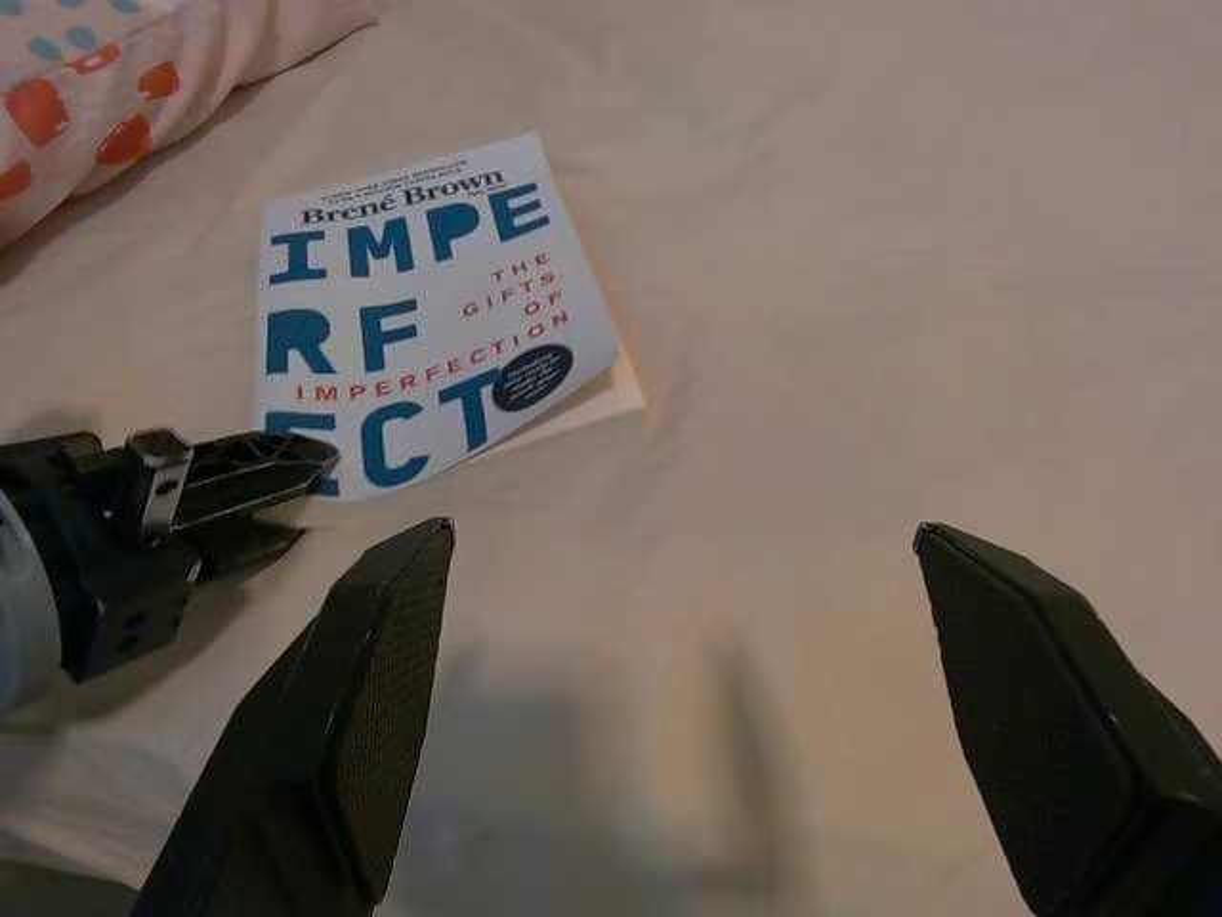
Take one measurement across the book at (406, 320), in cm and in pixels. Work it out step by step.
Real size ≈ 13.5 cm
Opposite edges: (258, 371), (586, 260)
Apparent size = √((586 - 258)² + (371 - 260)²) = 346 px
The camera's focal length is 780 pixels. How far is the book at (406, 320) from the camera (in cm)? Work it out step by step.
Depth = focal length · real size / apparent size = 780 · 13.5 / 346 = 30.4 cm
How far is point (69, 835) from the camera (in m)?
0.249
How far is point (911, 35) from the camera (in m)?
0.420
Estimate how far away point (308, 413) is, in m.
0.277
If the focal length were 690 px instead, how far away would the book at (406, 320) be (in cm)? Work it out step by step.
Depth = focal length · real size / apparent size = 690 · 13.5 / 346 = 26.9 cm
